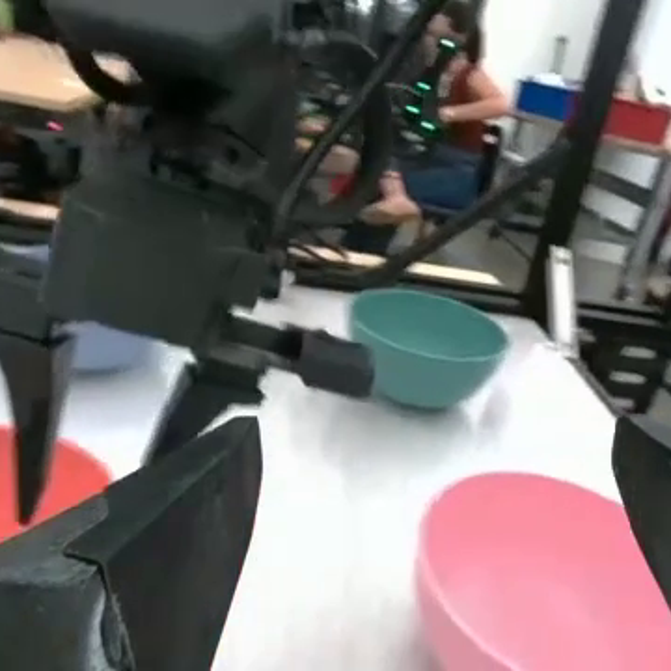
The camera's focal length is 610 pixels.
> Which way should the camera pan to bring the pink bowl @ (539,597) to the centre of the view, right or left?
Right
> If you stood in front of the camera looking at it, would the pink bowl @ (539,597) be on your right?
No
